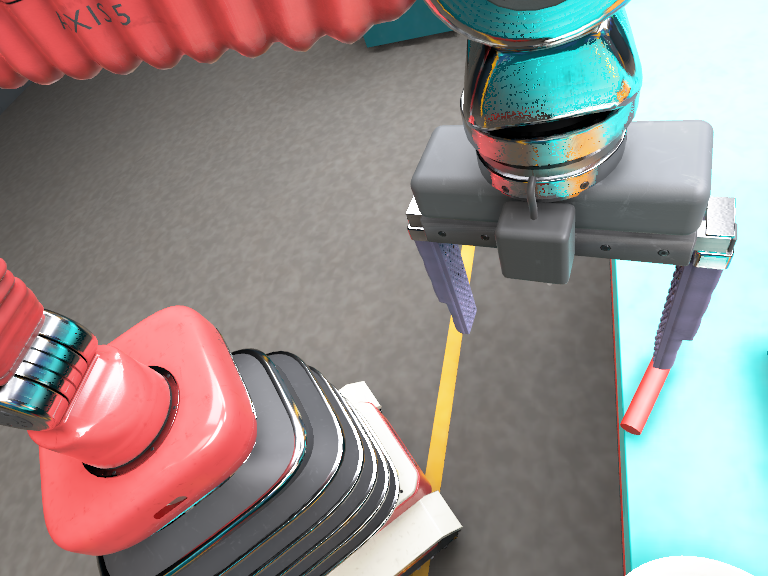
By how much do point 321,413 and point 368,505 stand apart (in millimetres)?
270

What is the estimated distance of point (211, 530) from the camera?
0.77 metres

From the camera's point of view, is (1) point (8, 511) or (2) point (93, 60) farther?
(1) point (8, 511)

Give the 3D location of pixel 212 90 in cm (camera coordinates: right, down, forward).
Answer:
(-117.6, -135.5, 326.3)

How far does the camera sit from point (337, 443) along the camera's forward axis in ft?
2.86

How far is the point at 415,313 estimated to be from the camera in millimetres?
1700

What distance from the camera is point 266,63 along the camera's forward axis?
3.24 metres

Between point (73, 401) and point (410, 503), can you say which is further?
point (410, 503)

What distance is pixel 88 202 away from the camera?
9.549 feet

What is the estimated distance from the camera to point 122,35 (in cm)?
16.7

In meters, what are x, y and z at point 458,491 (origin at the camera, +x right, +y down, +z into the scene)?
(0.207, 0.564, 1.319)

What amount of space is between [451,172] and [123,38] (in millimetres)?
144

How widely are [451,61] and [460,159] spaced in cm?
260.4

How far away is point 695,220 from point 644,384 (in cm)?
41.5

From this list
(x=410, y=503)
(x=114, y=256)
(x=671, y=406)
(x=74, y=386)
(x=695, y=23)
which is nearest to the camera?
(x=671, y=406)

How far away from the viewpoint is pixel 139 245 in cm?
247.9

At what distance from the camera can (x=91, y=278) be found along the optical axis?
2445 mm

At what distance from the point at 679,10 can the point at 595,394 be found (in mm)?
946

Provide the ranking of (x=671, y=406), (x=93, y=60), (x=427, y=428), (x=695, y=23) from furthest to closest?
(x=427, y=428) → (x=695, y=23) → (x=671, y=406) → (x=93, y=60)

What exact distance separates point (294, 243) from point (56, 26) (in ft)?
6.46

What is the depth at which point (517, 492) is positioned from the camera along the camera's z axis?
1272 mm

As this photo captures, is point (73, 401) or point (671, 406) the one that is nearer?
point (671, 406)

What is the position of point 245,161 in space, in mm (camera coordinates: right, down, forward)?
(-763, -697, 2621)
